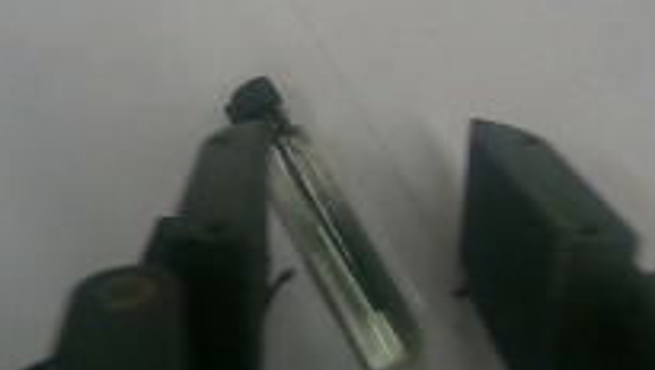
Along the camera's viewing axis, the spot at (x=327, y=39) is 0.125 metres out.
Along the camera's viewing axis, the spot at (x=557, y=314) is 0.075 metres out.
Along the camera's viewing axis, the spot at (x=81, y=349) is 0.061 metres out.
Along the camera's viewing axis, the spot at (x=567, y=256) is 0.073 metres out.
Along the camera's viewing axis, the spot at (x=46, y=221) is 0.125 metres out.
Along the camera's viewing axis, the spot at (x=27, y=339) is 0.122 metres out.
